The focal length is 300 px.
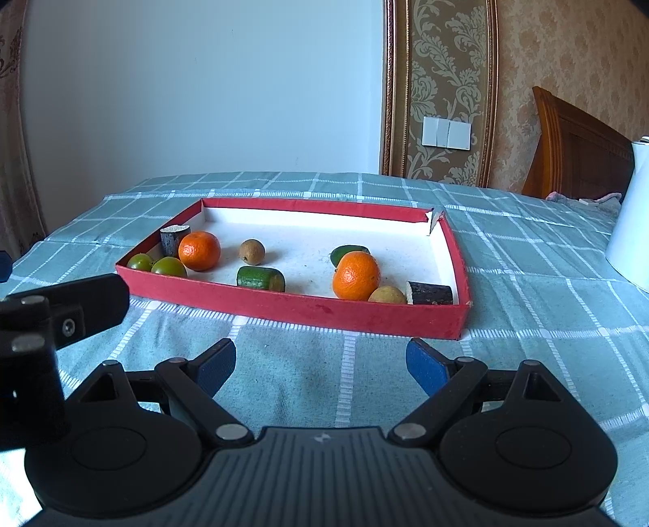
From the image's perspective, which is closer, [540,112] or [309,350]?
[309,350]

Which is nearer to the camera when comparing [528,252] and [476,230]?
[528,252]

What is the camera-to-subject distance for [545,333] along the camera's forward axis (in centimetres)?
21.6

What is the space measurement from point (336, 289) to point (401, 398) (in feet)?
0.339

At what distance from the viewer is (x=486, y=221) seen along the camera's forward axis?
17.24 inches

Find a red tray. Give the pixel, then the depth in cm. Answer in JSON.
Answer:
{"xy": [284, 310], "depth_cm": 22.7}

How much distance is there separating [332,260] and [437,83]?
76.4 centimetres

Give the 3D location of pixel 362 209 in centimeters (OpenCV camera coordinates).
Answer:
(5.1, -7.6, 37.3)

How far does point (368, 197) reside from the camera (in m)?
0.497

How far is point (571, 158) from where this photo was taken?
2.717 feet

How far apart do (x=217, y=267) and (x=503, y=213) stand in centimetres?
48.3

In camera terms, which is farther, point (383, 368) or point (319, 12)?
point (319, 12)

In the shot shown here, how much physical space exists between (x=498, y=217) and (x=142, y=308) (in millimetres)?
532

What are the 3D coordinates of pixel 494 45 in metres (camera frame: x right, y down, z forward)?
(0.563, -0.732, 0.662)

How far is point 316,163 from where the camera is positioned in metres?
0.891

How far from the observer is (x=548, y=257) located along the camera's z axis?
0.343 m

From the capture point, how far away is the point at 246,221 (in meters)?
0.400

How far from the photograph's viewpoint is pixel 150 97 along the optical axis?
700 mm
